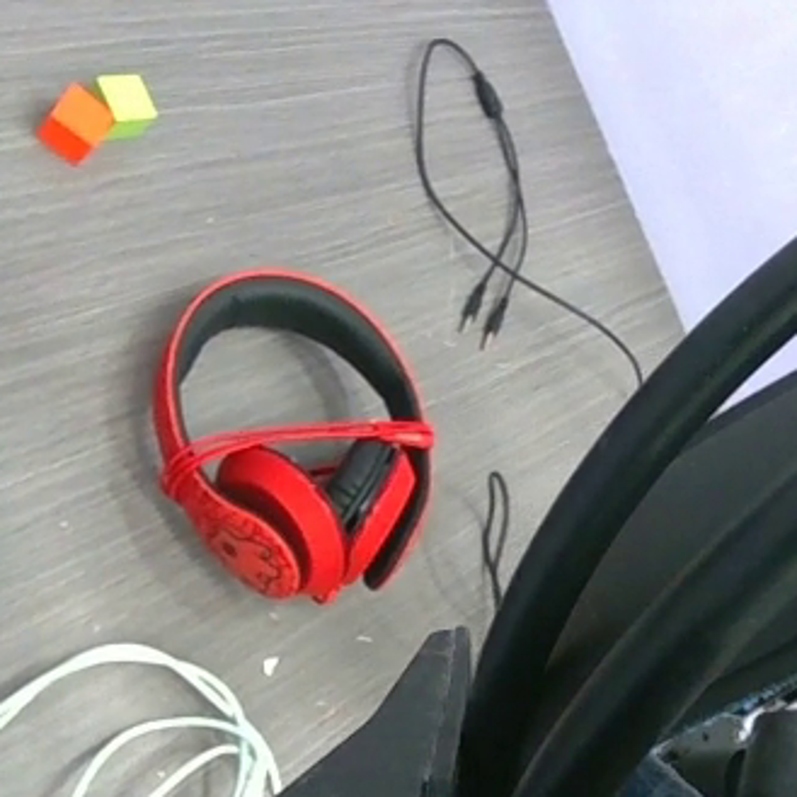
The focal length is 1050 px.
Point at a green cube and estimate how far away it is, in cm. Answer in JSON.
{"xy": [122, 90], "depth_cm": 55.8}
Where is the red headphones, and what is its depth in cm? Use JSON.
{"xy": [308, 531], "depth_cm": 51.4}
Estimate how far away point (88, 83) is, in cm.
57.5
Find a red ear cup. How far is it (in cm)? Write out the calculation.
Location: (265, 483)
Edges: (256, 447), (308, 593)
Span in the image = sqrt((308 - 256)**2 + (593 - 447)**2) = 155 px
Real span ~ 7.8 cm
Depth = focal length * real span / span in the image = 1050 * 7.8 / 155 = 52.8 cm
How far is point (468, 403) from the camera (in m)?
0.723
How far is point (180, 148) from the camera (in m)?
0.606
